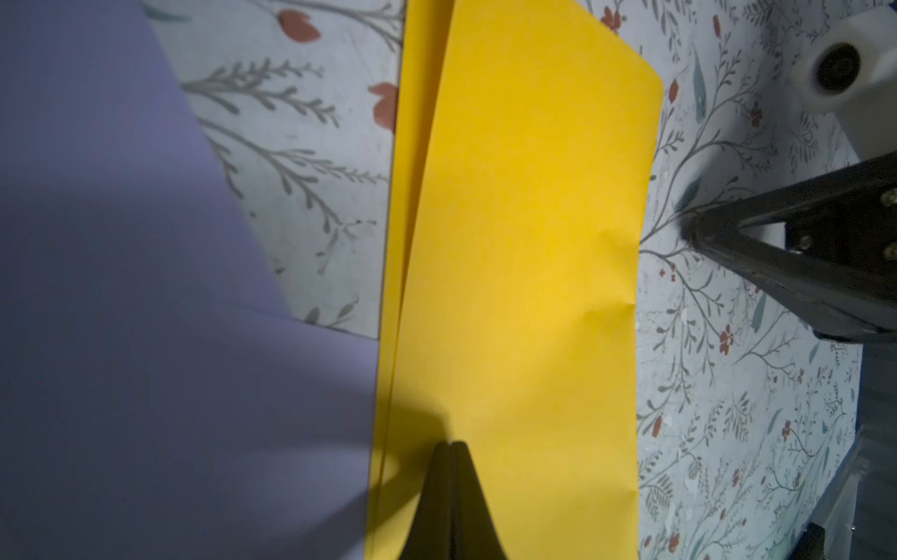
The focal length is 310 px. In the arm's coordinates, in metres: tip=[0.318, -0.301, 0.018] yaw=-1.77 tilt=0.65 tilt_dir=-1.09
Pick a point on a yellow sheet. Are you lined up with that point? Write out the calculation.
Yellow sheet: pixel (512, 356)
Going straight down, the gripper lands at: (443, 451)
Offset right in the image ≈ 0.026 m
Offset up in the image ≈ 0.025 m
Image right, in the arm's axes = (cos(yaw), sin(yaw)) = (cos(-1.77), sin(-1.77)) = (-0.198, -0.980)
Image up, in the arm's axes = (-sin(yaw), cos(yaw)) = (0.980, -0.198)
Move = offset right × image right + offset up × image up = 0.026 × (-0.198, -0.980) + 0.025 × (0.980, -0.198) = (0.019, -0.030) m
Target = tip + move = (0.318, -0.301) + (0.019, -0.030) = (0.337, -0.331) m
Length of the move = √(0.019² + (-0.030)²) = 0.036 m
Lined up (within 0.02 m)? 0.036 ≥ 0.02, so no
